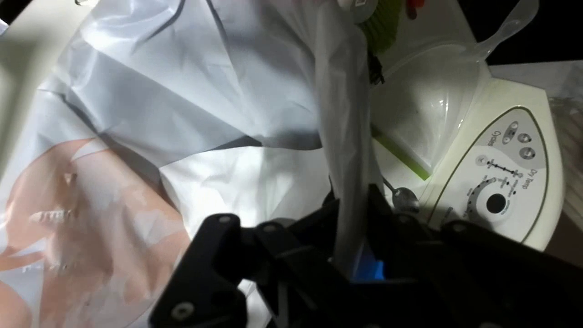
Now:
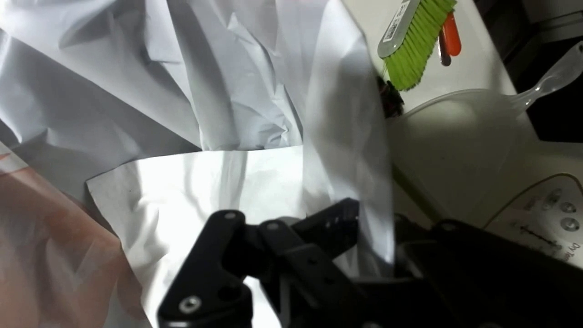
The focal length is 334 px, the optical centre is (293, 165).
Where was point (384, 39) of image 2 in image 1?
[356, 3]
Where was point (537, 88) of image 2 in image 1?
[498, 34]
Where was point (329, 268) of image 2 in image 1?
on the gripper
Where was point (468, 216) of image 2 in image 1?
[442, 159]
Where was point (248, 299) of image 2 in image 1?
on the gripper
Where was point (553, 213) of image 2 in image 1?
[513, 145]
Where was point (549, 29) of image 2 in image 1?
out of view
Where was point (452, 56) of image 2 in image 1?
[417, 8]
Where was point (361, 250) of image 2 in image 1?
on the gripper
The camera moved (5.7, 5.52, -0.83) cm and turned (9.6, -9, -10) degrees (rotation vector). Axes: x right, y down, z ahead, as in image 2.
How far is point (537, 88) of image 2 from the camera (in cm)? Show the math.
Match in image 1: (498, 34)
Lens distortion: small
Corrected for the turn = (498, 34) rotated by (-9.6, 9, 10) degrees = (584, 127)
Disparity in x = 584 − 537 = 47 px
Pixels from centre = 584 − 293 = 291 px
Depth = (focal length × move right − pixels from centre × move ahead) / disparity = (334 × 5.7 − 291 × (-0.83)) / 47 = (1903.8 − (-241.53)) / 47 = 2145.33 / 47 = 45.6 cm
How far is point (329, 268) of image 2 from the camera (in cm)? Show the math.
Match in image 1: it moves with the camera, so can't triangulate
Depth ≈ 9.4 cm
